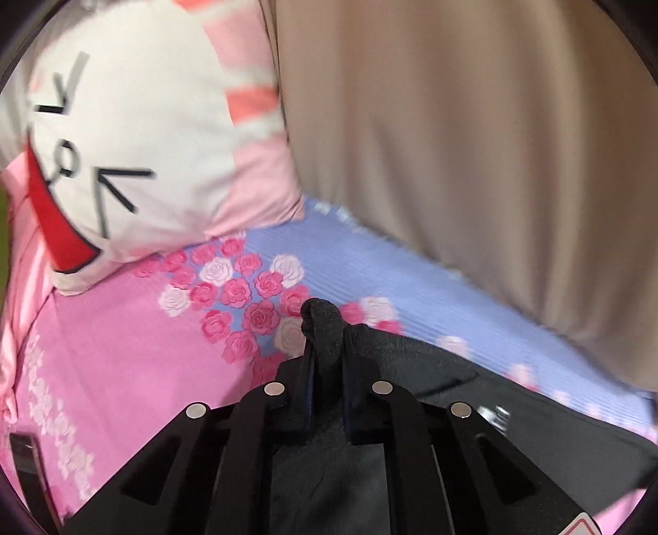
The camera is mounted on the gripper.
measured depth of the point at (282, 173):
27 cm
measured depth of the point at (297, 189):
30 cm
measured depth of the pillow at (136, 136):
14 cm
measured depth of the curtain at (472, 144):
18 cm
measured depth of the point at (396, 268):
29 cm
